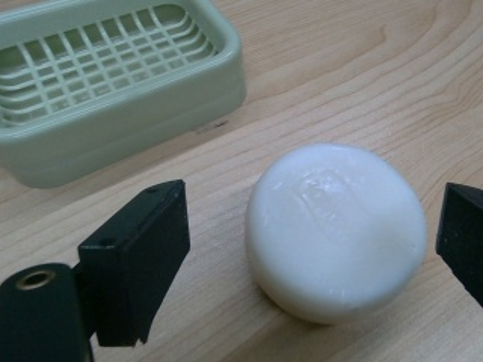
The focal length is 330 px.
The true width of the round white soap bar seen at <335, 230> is 0.060 metres.
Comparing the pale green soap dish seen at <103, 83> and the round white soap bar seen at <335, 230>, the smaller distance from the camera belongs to the round white soap bar.
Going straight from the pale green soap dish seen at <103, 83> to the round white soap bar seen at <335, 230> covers 0.135 metres.
